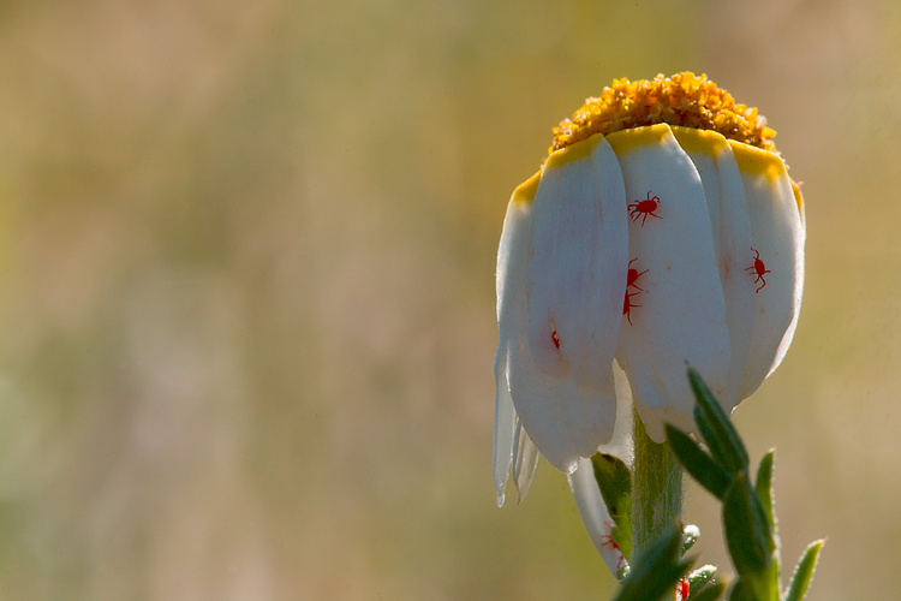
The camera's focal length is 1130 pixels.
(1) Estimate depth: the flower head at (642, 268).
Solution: about 45 mm
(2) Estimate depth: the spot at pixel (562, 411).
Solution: about 46 mm
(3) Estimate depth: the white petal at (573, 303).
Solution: about 44 mm
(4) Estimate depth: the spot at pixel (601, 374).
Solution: about 44 mm
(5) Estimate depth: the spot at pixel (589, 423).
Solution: about 45 mm
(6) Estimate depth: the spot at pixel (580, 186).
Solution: about 46 mm
